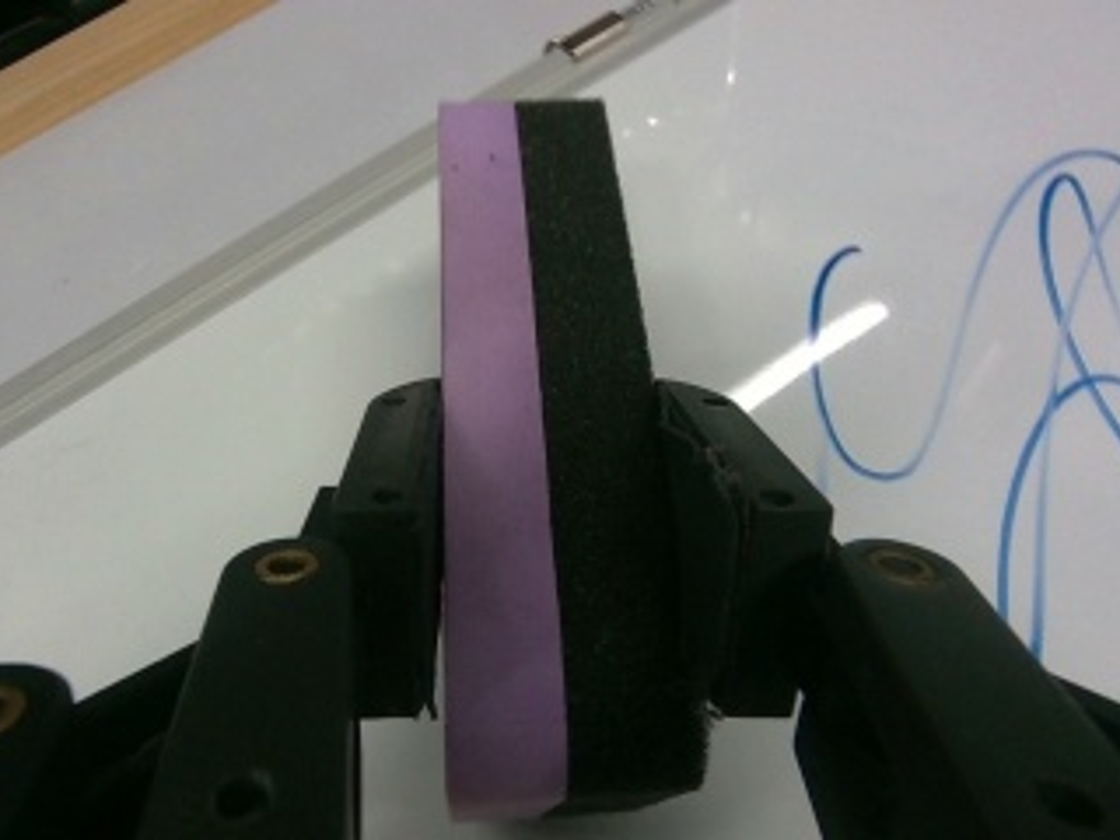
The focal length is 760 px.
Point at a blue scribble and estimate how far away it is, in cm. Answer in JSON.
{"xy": [1090, 383], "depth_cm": 13.6}
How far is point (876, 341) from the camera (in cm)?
14.8
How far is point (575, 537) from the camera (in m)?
0.091
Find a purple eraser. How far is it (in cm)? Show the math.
Location: (505, 638)
Opposite edges: (446, 460), (544, 459)
Size in the image = sqrt((544 - 446)^2 + (460 - 459)^2) = 98 px
True size ≈ 1.2 cm
Depth = focal length * true size / size in the image = 760 * 1.2 / 98 = 9.3 cm
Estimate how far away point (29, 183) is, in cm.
24.7
